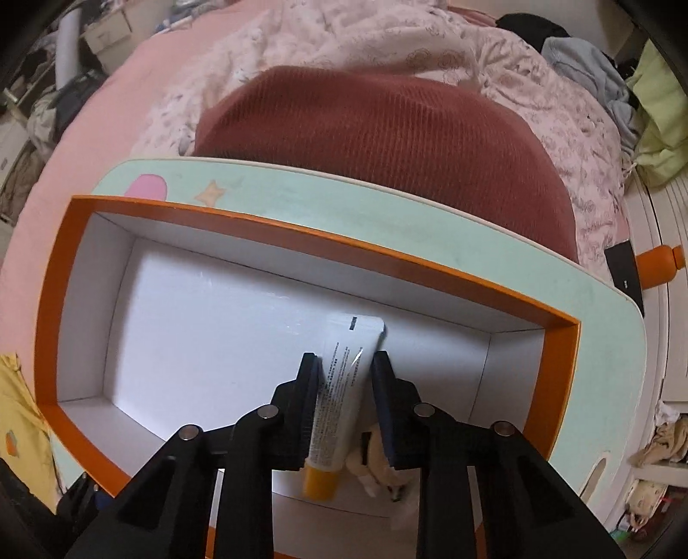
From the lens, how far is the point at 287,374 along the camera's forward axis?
125mm

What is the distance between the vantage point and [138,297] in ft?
0.43

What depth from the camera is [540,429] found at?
0.07 meters

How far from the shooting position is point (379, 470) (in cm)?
10.5

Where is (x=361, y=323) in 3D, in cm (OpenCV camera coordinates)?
(0.8, 1.4, 12.3)

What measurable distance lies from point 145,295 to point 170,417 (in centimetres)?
7.7

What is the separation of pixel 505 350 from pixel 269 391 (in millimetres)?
119

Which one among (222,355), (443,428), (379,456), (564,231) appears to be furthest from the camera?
(564,231)

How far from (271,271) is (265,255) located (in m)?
0.02

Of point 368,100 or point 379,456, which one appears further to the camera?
point 368,100

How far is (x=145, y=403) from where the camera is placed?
0.12 metres

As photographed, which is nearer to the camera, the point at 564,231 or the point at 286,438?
the point at 286,438

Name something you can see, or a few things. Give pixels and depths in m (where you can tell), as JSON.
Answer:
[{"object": "box", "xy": [297, 241]}, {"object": "small pale doll", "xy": [374, 456], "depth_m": 0.107}, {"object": "orange cap", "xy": [321, 484], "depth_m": 0.108}, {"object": "dark red cushion", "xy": [387, 142], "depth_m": 0.136}]

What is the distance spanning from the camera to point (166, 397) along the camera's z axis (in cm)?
12.3

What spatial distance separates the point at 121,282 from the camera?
131mm

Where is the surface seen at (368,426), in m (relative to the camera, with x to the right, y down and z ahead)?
(0.012, 0.066, 0.118)

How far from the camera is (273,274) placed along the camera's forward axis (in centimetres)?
13.2

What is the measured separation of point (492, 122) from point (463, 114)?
0.085ft
